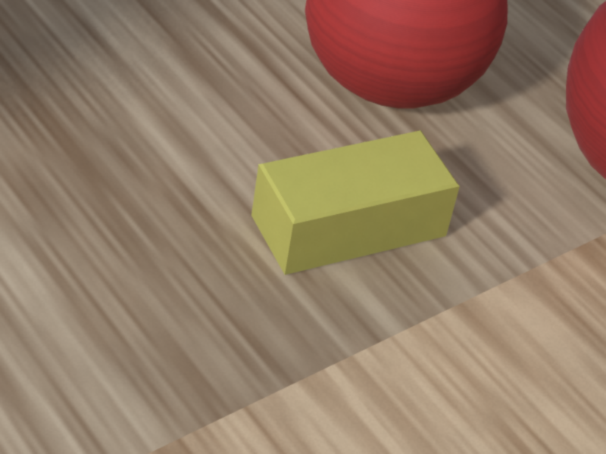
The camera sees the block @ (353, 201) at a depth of 44.1 centimeters.
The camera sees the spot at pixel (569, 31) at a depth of 55.2 centimeters.
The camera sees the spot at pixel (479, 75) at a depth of 49.3 centimeters.
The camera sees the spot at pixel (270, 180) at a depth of 44.4 centimeters.
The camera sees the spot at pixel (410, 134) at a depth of 46.6 centimeters.
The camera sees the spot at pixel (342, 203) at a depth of 44.0 centimeters.
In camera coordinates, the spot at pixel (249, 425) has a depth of 40.7 centimeters.
